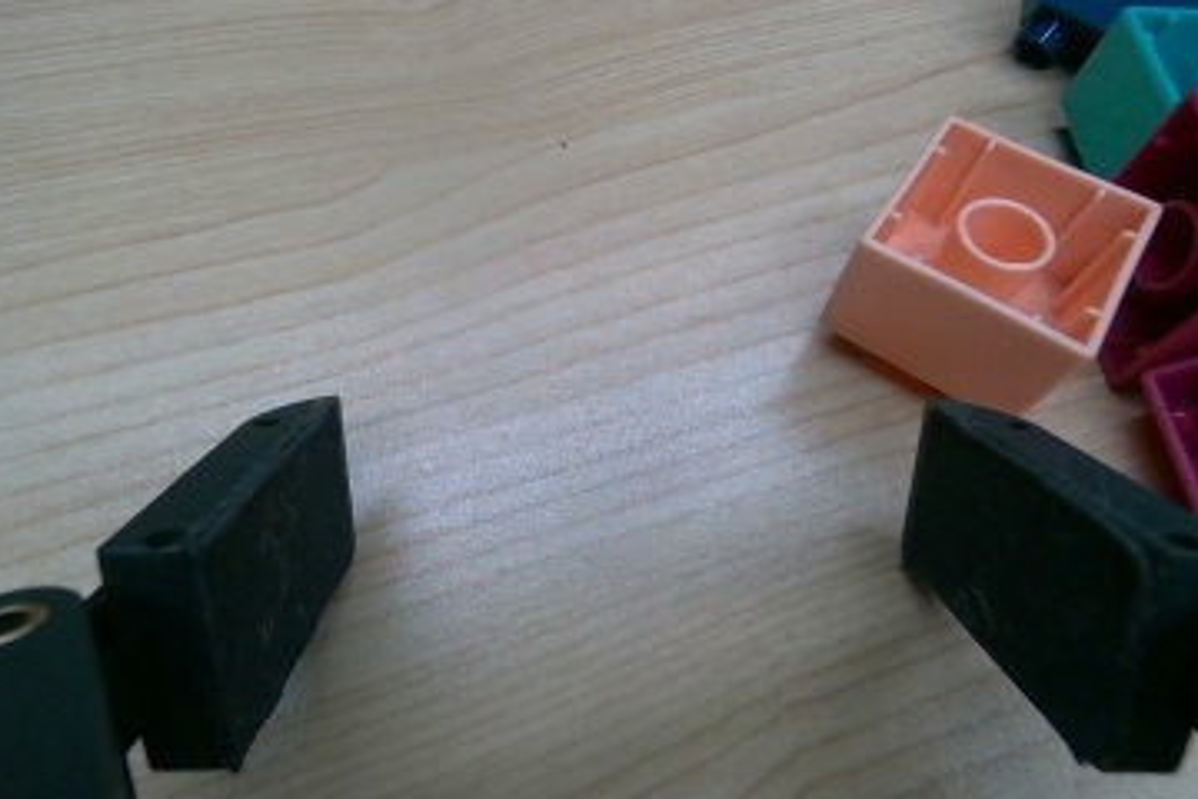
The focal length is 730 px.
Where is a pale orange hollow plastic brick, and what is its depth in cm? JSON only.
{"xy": [976, 291], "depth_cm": 9.3}
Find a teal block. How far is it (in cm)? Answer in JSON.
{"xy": [1169, 51], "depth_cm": 12.5}
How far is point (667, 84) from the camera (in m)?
0.149
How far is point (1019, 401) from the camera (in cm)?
10.1
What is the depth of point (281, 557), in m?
0.072
